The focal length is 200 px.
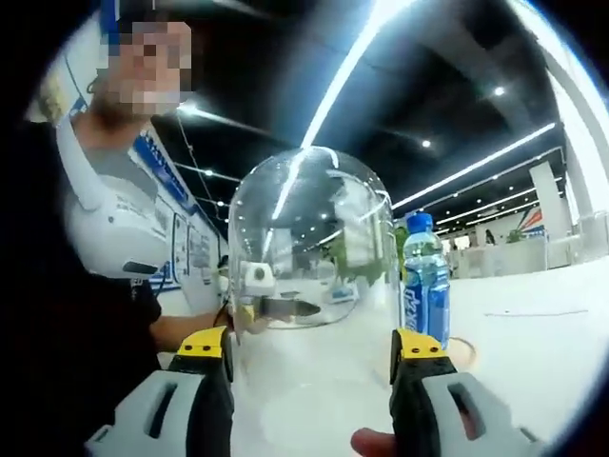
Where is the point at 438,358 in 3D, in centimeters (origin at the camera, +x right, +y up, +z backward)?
(5.5, -5.4, -6.2)

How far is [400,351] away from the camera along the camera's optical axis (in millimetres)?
77

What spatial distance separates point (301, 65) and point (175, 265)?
3.231 meters

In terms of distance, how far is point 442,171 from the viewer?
11.246 feet

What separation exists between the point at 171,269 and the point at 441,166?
5.091 metres

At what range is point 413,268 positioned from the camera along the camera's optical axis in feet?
0.793

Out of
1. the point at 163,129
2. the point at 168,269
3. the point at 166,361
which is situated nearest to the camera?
the point at 166,361

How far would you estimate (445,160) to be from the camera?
306.7 centimetres

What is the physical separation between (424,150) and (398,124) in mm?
873

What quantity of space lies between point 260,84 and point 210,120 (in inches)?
36.60

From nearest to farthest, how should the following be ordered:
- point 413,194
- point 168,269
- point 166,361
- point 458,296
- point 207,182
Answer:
point 166,361 < point 458,296 < point 168,269 < point 207,182 < point 413,194

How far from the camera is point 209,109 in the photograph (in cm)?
204.9

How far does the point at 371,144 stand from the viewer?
116.76 inches

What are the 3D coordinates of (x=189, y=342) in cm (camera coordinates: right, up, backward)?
(-6.0, -5.3, -7.5)

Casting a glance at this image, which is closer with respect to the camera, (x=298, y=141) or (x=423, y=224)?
(x=423, y=224)

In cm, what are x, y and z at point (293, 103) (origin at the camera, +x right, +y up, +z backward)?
(-23.4, 166.5, -215.5)

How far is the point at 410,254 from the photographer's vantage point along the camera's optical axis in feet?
0.829

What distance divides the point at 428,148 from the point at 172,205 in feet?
14.231

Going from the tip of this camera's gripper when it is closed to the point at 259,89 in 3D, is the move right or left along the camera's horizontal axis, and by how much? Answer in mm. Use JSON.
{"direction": "left", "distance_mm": 642}

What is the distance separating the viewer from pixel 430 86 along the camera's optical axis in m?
1.680

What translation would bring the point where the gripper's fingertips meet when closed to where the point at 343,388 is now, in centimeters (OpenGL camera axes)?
(3.0, -14.5, -7.5)

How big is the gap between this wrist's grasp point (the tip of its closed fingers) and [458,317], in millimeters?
457

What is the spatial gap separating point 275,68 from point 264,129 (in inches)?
41.91

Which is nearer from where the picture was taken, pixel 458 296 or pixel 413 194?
pixel 458 296

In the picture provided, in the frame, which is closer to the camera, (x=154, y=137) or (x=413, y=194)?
(x=154, y=137)

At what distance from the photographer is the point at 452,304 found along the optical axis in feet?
1.668

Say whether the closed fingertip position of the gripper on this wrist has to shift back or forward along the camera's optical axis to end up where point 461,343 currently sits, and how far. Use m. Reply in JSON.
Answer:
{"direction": "forward", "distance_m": 0.091}
